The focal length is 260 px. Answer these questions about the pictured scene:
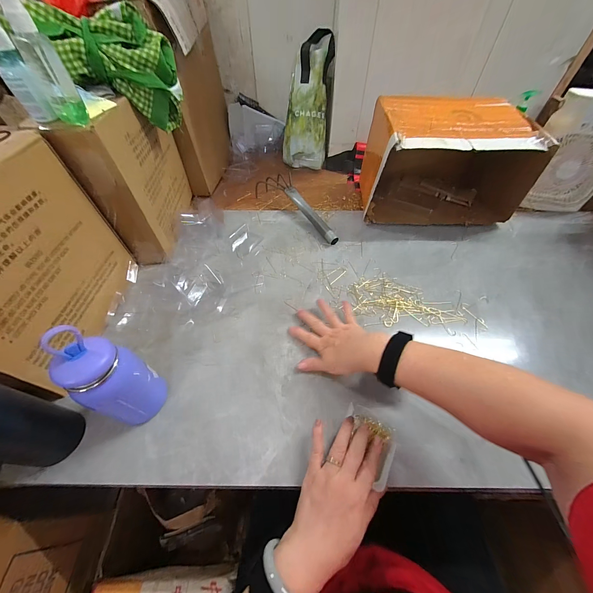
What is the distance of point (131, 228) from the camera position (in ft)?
1.664

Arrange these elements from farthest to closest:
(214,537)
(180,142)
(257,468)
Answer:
(214,537), (180,142), (257,468)

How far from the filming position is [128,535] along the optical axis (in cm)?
58.8

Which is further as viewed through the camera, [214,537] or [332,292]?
[214,537]

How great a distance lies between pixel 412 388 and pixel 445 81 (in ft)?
2.905

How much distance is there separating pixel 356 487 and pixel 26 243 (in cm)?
52.5

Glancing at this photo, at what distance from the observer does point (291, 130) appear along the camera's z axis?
0.791m

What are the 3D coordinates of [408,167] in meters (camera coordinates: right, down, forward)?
(0.334, -0.385, 0.760)

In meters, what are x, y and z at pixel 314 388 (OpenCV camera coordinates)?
(0.028, 0.147, 0.405)

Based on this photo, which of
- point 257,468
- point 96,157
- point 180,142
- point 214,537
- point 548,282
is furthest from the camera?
point 214,537

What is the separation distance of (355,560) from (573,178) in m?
0.999

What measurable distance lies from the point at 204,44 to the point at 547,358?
106.1 centimetres

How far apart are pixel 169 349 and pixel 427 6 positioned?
37.14 inches

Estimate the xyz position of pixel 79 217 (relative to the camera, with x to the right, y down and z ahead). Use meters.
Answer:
(-0.354, -0.128, 0.416)

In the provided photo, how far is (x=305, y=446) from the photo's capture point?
36.0 centimetres

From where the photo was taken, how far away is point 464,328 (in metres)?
0.482

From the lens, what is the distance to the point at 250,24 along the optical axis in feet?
2.389

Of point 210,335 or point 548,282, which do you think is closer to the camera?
point 210,335

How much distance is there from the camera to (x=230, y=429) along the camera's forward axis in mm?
373

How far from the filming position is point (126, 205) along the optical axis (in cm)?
46.4

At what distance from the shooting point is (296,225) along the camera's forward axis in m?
0.664

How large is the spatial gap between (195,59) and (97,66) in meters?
0.301

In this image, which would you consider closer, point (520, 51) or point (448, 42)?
point (448, 42)
